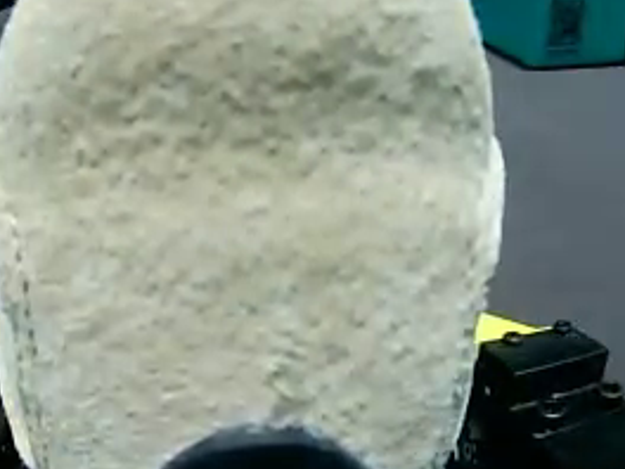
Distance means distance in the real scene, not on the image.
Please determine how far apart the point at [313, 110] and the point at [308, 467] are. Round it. My estimate is 4cm.
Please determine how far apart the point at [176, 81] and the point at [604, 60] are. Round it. My estimate is 47cm.
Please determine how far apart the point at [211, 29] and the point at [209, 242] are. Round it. My estimate is 2cm.
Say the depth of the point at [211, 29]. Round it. 5cm.
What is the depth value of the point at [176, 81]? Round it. 5cm or so.
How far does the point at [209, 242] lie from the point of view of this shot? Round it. Estimated at 5cm.
